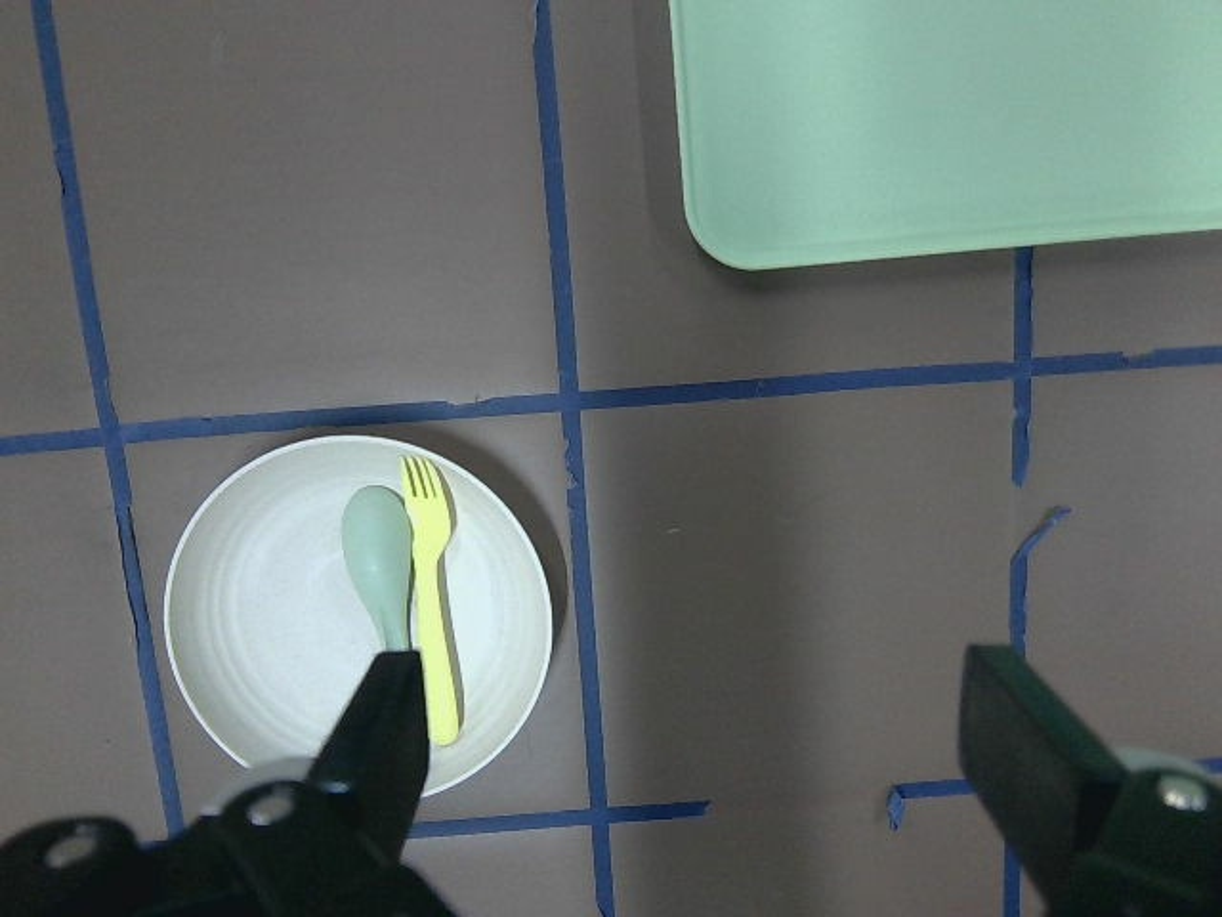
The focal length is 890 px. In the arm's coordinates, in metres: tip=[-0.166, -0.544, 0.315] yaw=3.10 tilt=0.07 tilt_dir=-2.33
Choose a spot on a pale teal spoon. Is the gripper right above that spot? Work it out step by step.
Pale teal spoon: pixel (375, 530)
Spot straight below the gripper: (633, 439)
Offset right in the picture ≈ -0.134 m
Offset up in the picture ≈ -0.043 m
Picture right, in the arm's axes = (cos(yaw), sin(yaw)) = (cos(3.10), sin(3.10)) = (-0.999, 0.042)
Picture up, in the arm's axes = (-sin(yaw), cos(yaw)) = (-0.042, -0.999)
Move = offset right × picture right + offset up × picture up = -0.134 × (-0.999, 0.042) + (-0.043) × (-0.042, -0.999) = (0.136, 0.037) m
Target = tip + move = (-0.166, -0.544) + (0.136, 0.037) = (-0.030, -0.507) m
Length of the move = √(0.136² + 0.037²) = 0.141 m
Lined up (within 0.02 m)? 0.141 ≥ 0.02, so no
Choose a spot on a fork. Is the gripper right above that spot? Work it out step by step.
Fork: pixel (426, 501)
Spot straight below the gripper: (633, 439)
Offset right in the picture ≈ -0.107 m
Offset up in the picture ≈ -0.028 m
Picture right, in the arm's axes = (cos(yaw), sin(yaw)) = (cos(3.10), sin(3.10)) = (-0.999, 0.042)
Picture up, in the arm's axes = (-sin(yaw), cos(yaw)) = (-0.042, -0.999)
Move = offset right × picture right + offset up × picture up = -0.107 × (-0.999, 0.042) + (-0.028) × (-0.042, -0.999) = (0.108, 0.023) m
Target = tip + move = (-0.166, -0.544) + (0.108, 0.023) = (-0.058, -0.521) m
Length of the move = √(0.108² + 0.023²) = 0.110 m
Lined up (within 0.02 m)? 0.110 ≥ 0.02, so no
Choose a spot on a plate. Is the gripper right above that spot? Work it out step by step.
Plate: pixel (270, 629)
Spot straight below the gripper: (633, 439)
Offset right in the picture ≈ -0.197 m
Offset up in the picture ≈ -0.099 m
Picture right, in the arm's axes = (cos(yaw), sin(yaw)) = (cos(3.10), sin(3.10)) = (-0.999, 0.042)
Picture up, in the arm's axes = (-sin(yaw), cos(yaw)) = (-0.042, -0.999)
Move = offset right × picture right + offset up × picture up = -0.197 × (-0.999, 0.042) + (-0.099) × (-0.042, -0.999) = (0.201, 0.091) m
Target = tip + move = (-0.166, -0.544) + (0.201, 0.091) = (0.035, -0.453) m
Length of the move = √(0.201² + 0.091²) = 0.221 m
Lined up (within 0.02 m)? 0.221 ≥ 0.02, so no
